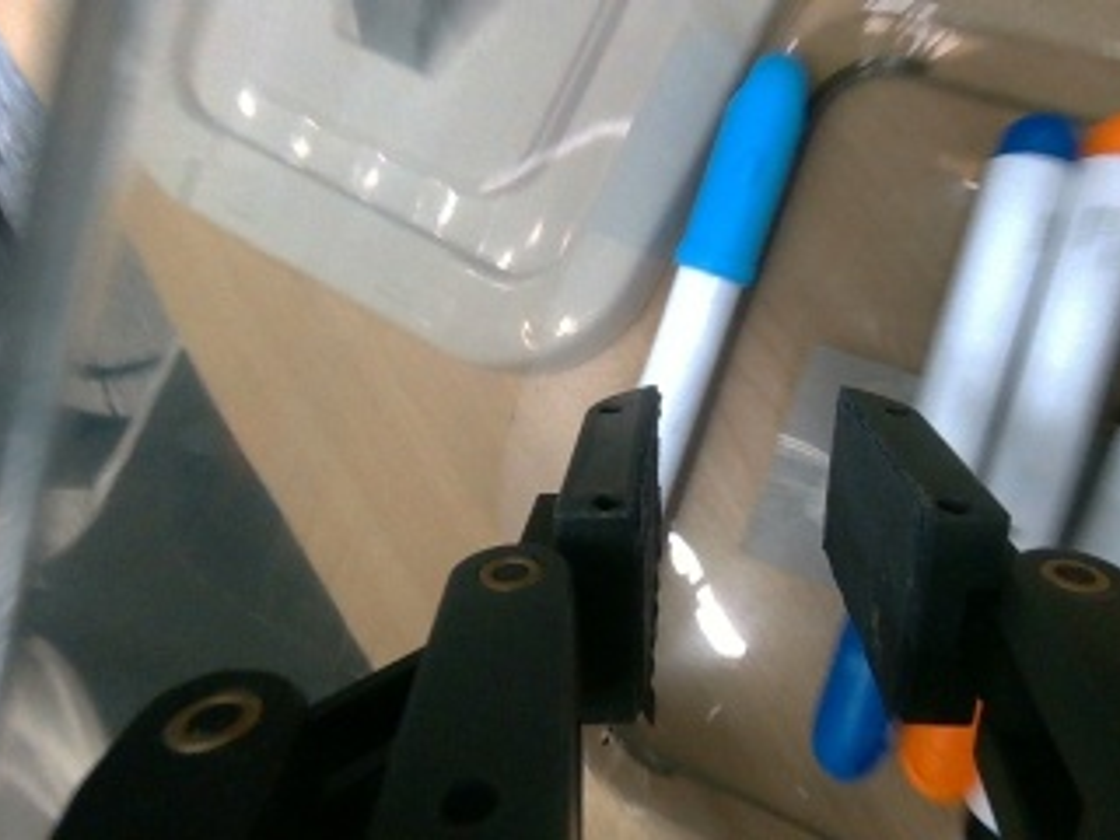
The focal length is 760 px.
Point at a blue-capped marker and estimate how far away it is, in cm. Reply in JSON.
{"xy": [750, 162], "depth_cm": 15.8}
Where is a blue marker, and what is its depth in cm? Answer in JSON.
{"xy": [1023, 183], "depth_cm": 14.3}
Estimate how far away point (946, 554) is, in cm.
7.3
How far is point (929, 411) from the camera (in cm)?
14.9
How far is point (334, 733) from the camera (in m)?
0.06
